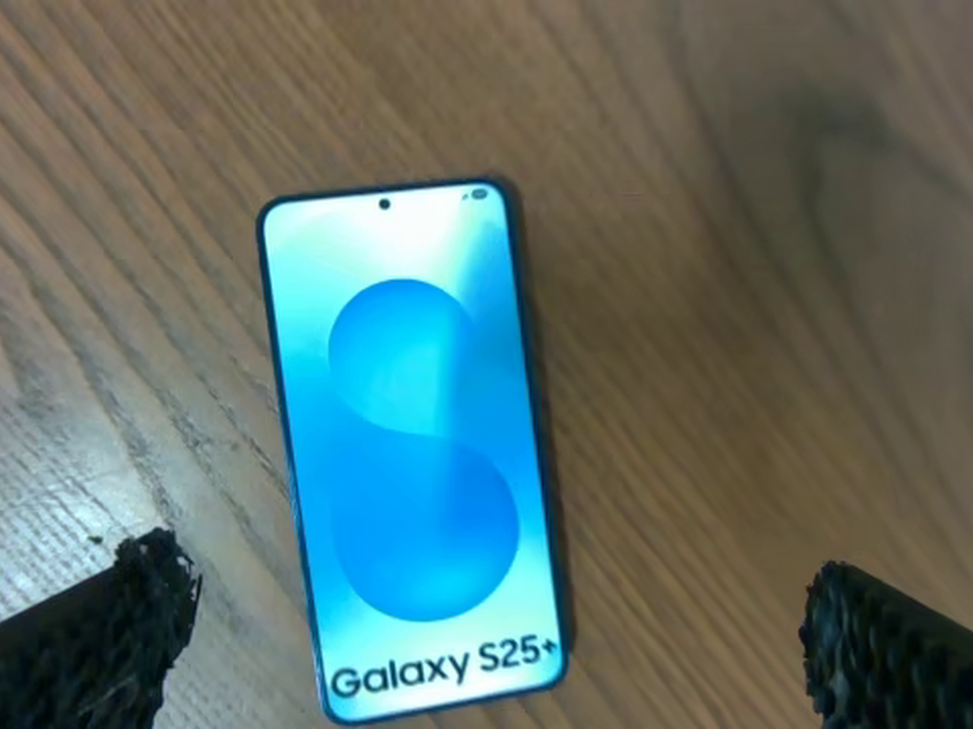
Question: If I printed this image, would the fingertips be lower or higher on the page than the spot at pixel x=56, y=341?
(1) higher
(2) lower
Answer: (2)

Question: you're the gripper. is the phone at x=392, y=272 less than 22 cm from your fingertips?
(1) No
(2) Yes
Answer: (2)

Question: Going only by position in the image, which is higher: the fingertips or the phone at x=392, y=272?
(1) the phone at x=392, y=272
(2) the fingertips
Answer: (1)

